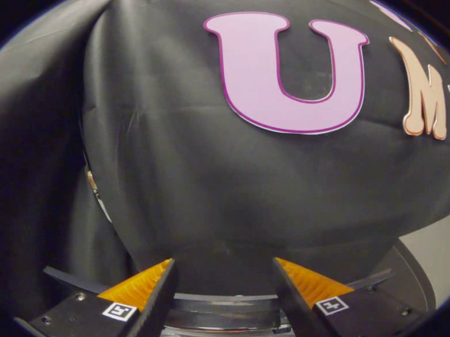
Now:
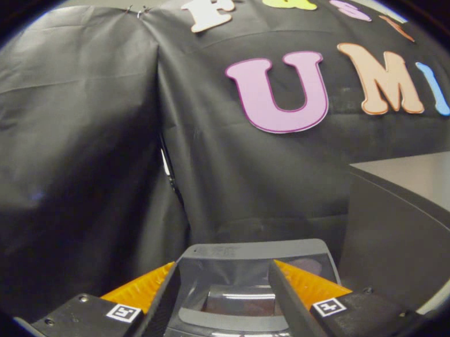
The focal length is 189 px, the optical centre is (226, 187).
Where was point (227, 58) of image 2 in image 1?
[214, 7]
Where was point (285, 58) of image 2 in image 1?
[314, 24]
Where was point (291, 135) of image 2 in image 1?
[294, 138]
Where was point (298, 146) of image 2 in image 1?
[299, 155]
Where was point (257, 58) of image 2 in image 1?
[266, 12]
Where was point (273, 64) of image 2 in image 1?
[292, 26]
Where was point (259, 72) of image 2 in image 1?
[265, 31]
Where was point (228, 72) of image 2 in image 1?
[209, 24]
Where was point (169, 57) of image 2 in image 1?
[124, 7]
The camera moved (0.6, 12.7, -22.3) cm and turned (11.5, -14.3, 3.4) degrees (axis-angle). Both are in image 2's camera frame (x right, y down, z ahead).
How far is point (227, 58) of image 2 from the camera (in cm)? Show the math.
Same point in image 1: (214, 7)
Lens distortion: too large to triangulate
Depth by eye ≈ 47.2 cm
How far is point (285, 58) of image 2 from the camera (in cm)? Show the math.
Same point in image 1: (314, 24)
Lens distortion: too large to triangulate
Depth by eye ≈ 41.4 cm
